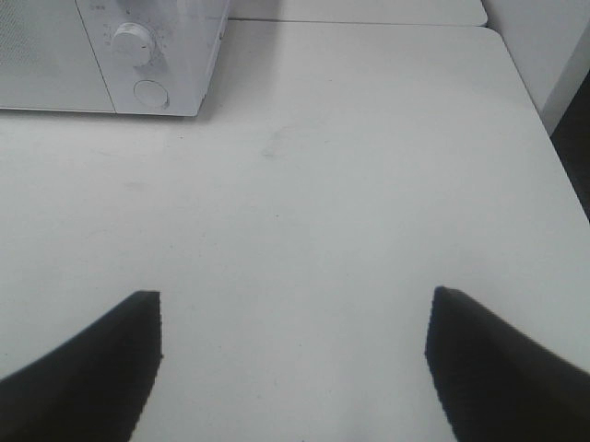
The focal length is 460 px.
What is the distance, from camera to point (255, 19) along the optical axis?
68.6 cm

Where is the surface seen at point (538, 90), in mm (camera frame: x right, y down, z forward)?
(302, -139, 576)

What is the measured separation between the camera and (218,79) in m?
0.591

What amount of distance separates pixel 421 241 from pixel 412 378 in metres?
0.130

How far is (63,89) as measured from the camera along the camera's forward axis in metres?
0.500

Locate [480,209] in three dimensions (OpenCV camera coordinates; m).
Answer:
(0.186, 0.007, 0.462)

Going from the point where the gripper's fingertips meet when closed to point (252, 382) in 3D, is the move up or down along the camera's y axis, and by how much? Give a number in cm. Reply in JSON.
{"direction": "down", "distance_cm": 10.5}

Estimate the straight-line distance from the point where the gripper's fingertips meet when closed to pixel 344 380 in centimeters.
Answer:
25.6

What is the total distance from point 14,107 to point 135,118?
131mm

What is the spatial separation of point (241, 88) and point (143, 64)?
0.501 ft

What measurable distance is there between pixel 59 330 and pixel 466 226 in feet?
1.223

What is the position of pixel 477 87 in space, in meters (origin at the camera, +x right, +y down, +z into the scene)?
(0.234, -0.148, 0.592)

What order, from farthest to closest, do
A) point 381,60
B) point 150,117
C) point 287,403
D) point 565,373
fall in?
point 381,60, point 150,117, point 287,403, point 565,373

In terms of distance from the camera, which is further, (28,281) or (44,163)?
(44,163)

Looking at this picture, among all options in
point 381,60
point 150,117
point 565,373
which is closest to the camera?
point 565,373

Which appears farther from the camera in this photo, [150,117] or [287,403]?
[150,117]

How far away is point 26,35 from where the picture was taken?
17.83 inches

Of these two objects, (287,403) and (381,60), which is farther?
(381,60)

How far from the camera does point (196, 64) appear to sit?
0.497 meters

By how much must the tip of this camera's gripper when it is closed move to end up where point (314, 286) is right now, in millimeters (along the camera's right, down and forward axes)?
(17, 42, 283)

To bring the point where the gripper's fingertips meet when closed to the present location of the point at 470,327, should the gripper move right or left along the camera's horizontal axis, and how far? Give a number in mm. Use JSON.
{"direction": "right", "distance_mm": 37}

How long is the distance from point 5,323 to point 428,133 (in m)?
0.456

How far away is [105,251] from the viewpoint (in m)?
0.425

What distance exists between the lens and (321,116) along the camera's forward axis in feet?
1.801

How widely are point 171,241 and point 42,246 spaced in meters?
0.116

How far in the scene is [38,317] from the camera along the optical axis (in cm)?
38.4

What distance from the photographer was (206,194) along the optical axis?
469mm
